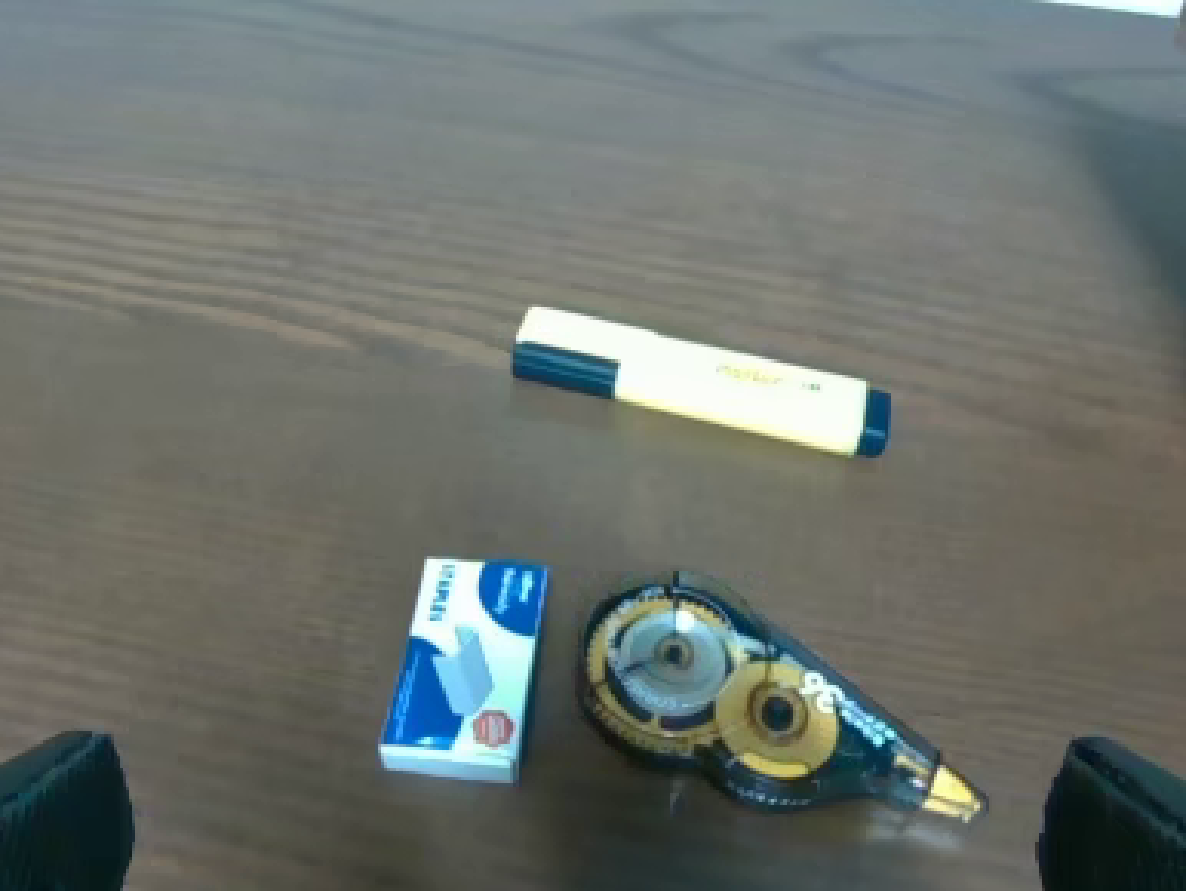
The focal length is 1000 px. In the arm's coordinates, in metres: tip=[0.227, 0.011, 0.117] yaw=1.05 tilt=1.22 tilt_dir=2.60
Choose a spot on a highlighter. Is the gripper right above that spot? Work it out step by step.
Highlighter: at (794, 404)
Spot straight below the gripper: below the picture
Gap right in the picture: about 0.074 m
Gap up in the picture: about 0.175 m
Picture right, in the arm's axes = (cos(yaw), sin(yaw)) = (cos(1.05), sin(1.05)) = (0.498, 0.867)
Picture up, in the arm's axes = (-sin(yaw), cos(yaw)) = (-0.867, 0.498)
Move = gap right * picture right + gap up * picture up = 0.074 * (0.498, 0.867) + 0.175 * (-0.867, 0.498) = (-0.115, 0.151) m
Goal = tip + move = (0.227, 0.011) + (-0.115, 0.151) = (0.112, 0.162) m
Length of the move = sqrt((-0.115)^2 + 0.151^2) = 0.190 m
Lined up (within 0.02 m)? 0.190 >= 0.02, so no
